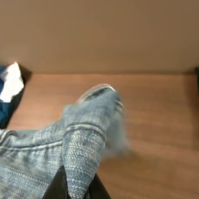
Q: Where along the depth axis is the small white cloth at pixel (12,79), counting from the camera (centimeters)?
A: Approximately 82.9 centimeters.
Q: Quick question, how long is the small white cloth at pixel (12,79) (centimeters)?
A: Approximately 15.1 centimeters.
